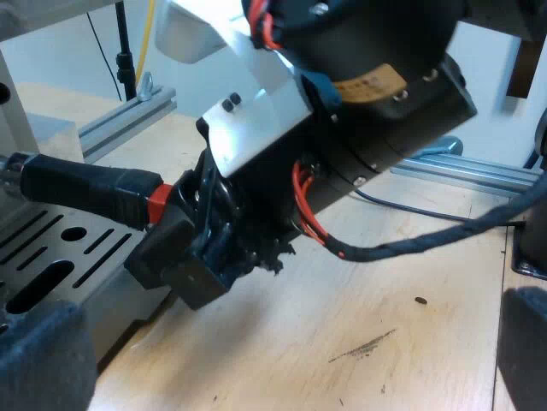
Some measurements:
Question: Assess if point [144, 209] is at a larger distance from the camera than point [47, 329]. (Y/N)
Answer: Y

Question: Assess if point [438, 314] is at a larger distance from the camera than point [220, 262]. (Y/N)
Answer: Y

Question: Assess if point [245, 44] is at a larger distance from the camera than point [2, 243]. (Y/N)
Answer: N

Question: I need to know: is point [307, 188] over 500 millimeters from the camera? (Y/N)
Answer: N

